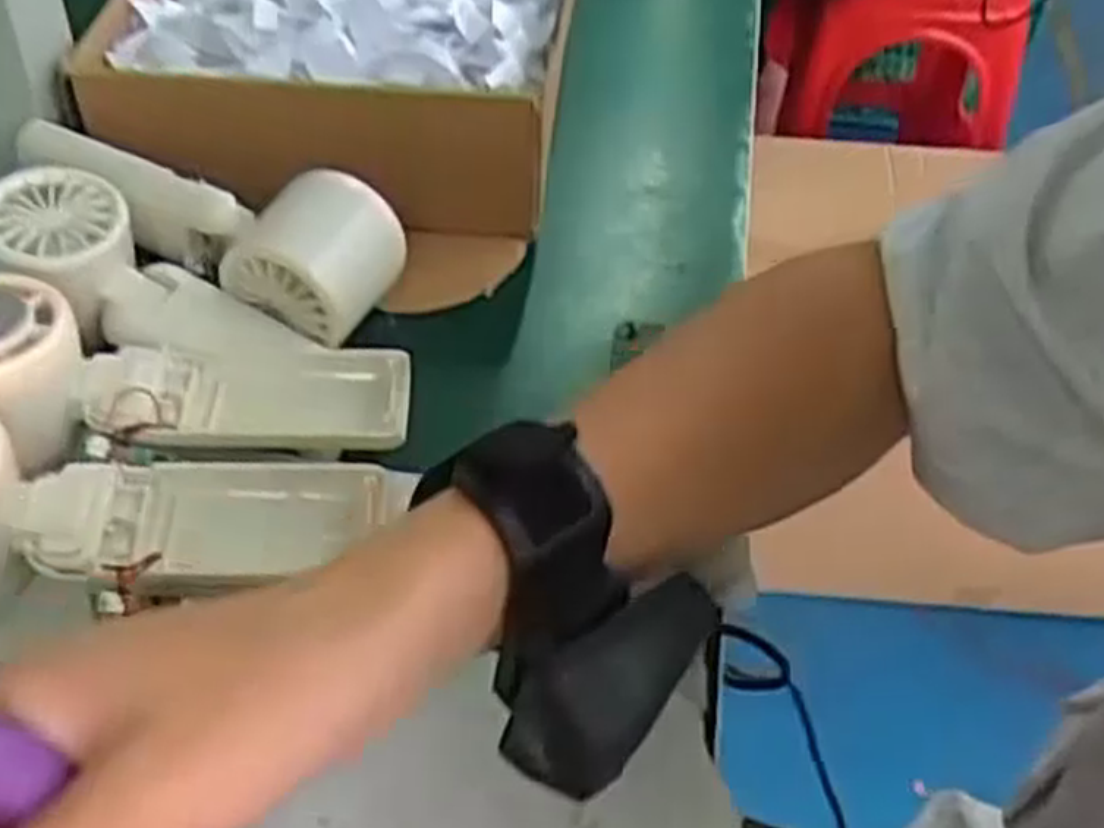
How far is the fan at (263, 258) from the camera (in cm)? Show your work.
Edge pixels: (30, 119), (374, 308)
Physical span ~ 16.1 cm
Span in pixels = sqrt((374 - 30)**2 + (308 - 119)**2) = 393 px
Focal length ~ 1150 px
Depth = focal length * physical span / span in pixels = 1150 * 16.1 / 393 = 47.1 cm
